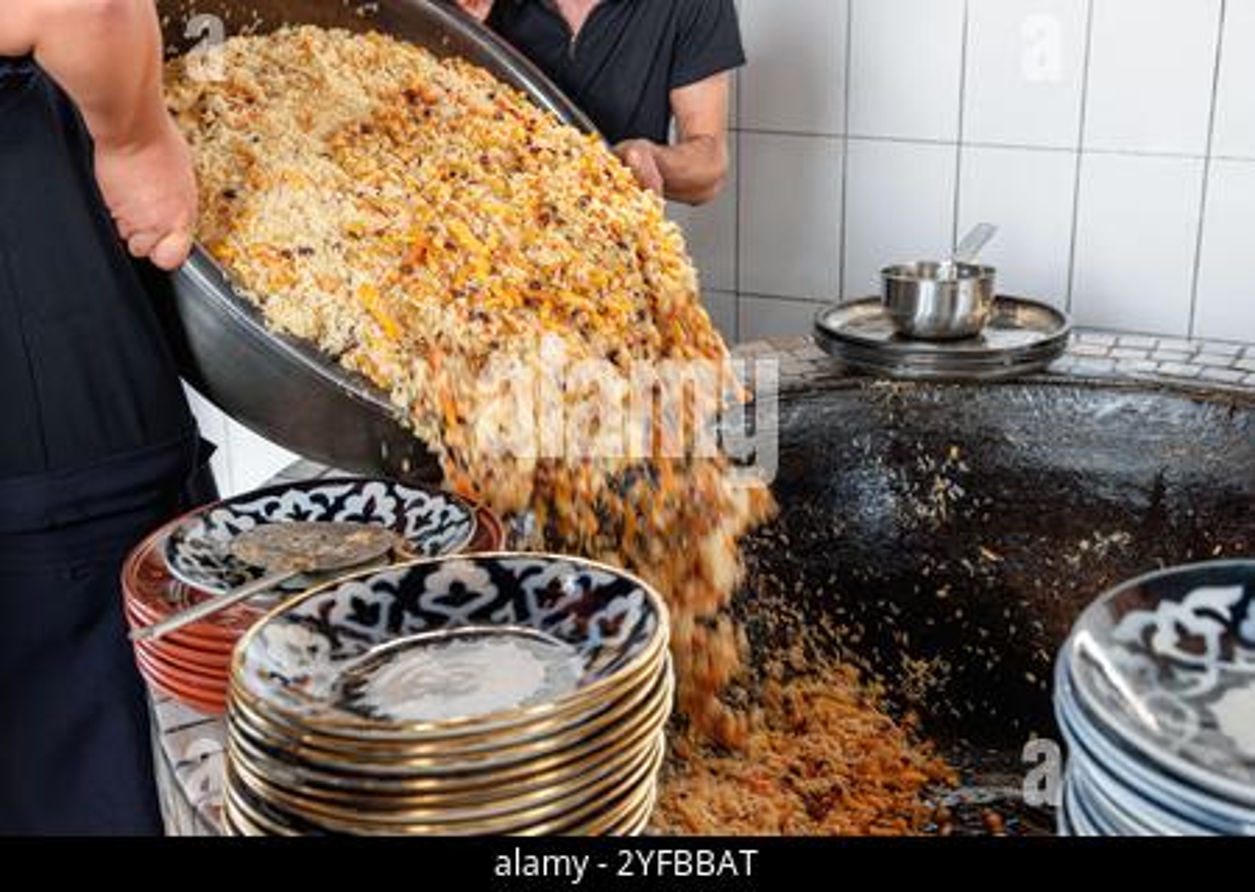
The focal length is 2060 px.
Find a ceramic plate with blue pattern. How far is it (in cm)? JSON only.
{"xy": [453, 645], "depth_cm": 144.4}
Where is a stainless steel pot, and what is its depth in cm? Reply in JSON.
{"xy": [938, 299], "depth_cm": 225.9}
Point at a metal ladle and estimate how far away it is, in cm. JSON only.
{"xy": [285, 564], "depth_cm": 160.8}
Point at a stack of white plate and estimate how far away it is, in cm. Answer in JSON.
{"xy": [455, 701], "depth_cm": 137.2}
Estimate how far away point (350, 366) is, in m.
1.714
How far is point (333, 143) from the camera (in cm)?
203.5
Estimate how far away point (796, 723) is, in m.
2.142
